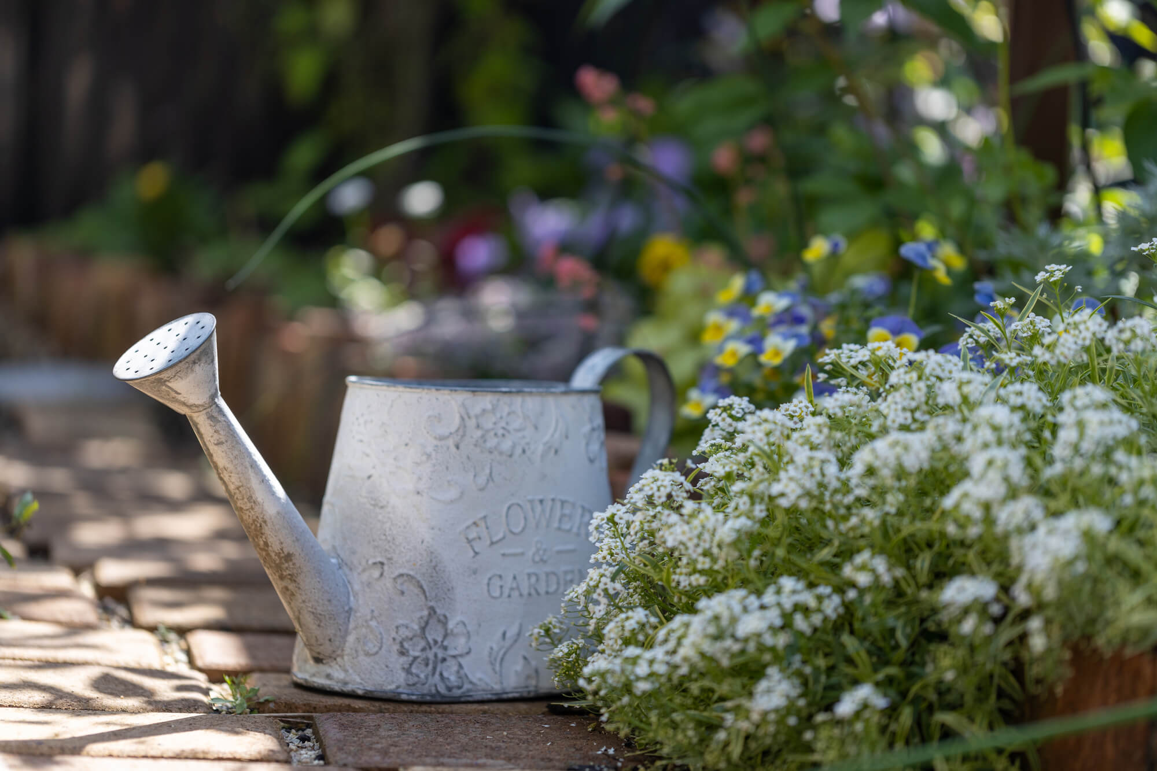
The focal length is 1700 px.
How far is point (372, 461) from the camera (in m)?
0.82
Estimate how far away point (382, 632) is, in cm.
81.1
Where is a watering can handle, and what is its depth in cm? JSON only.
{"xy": [657, 399], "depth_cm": 90.6}
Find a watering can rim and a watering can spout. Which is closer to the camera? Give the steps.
Watering can rim: at (471, 384), depth ~ 89.0 cm
Watering can spout: at (245, 477), depth ~ 77.6 cm
Depths: 77.6 < 89.0
Closer: watering can spout
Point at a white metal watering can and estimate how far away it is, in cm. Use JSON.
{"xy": [419, 517], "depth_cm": 81.2}
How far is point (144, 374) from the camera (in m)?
0.73
